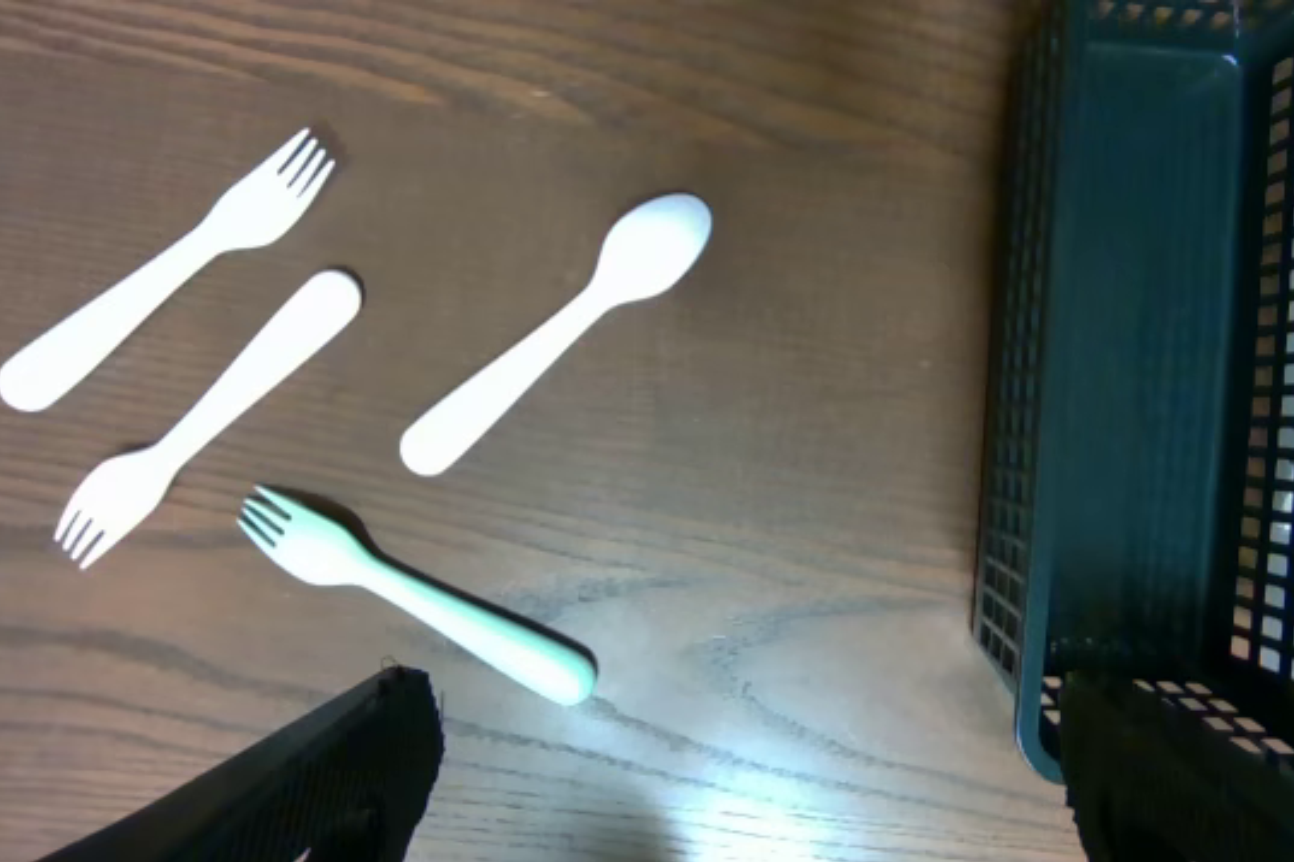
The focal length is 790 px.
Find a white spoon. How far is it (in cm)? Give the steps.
Pixel: (654, 241)
Endpoints: (423, 473), (699, 201)
Size in pixels = sqrt((699 - 423)^2 + (473 - 201)^2) = 388 px
True size ≈ 15.8 cm
Depth = focal length * true size / size in pixels = 790 * 15.8 / 388 = 32.2 cm
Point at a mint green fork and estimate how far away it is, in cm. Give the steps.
Pixel: (307, 542)
Endpoints: (242, 510), (589, 694)
Size in pixels = sqrt((589 - 242)^2 + (694 - 510)^2) = 393 px
True size ≈ 15.9 cm
Depth = focal length * true size / size in pixels = 790 * 15.9 / 393 = 32.0 cm
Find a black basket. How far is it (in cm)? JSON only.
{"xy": [1227, 148], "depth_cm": 33.0}
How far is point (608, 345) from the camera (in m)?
0.322
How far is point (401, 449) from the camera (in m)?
0.318
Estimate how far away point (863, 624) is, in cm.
33.0
